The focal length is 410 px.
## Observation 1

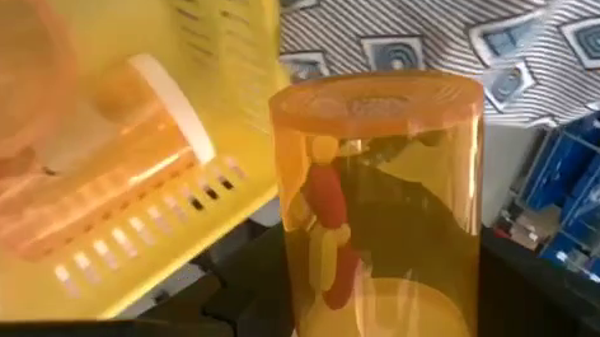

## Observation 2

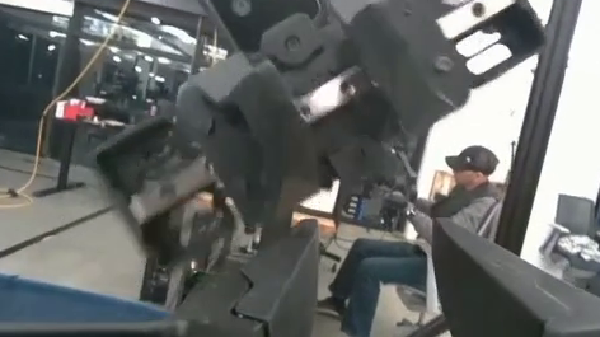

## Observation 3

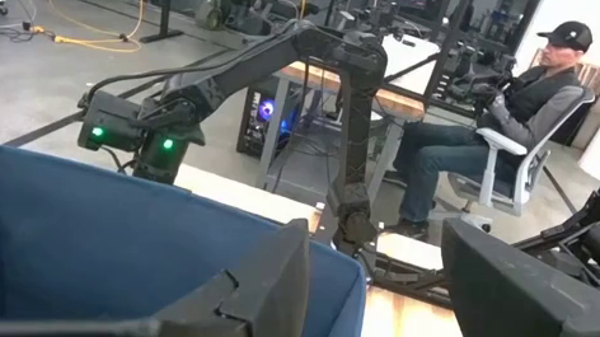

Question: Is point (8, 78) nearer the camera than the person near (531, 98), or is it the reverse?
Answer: The person near (531, 98), it seems.

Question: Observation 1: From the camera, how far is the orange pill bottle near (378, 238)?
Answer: Maybe 2.7 in.

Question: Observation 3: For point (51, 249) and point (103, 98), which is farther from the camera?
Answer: My answer is point (103, 98).

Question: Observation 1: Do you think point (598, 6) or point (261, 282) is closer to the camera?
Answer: Point (261, 282) is closer.

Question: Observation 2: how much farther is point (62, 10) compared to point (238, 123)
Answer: Point (62, 10) is 157.5 in farther back.

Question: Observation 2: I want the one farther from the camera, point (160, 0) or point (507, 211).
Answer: That's point (160, 0).

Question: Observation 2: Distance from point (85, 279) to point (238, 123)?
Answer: 109.4 in or so.

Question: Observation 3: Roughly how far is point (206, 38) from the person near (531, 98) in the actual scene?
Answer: Looks like 139.1 in.

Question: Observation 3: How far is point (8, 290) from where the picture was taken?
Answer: Close to 18.4 in.

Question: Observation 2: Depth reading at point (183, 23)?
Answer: Its depth is about 167.8 in.

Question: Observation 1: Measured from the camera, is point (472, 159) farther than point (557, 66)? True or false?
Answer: false

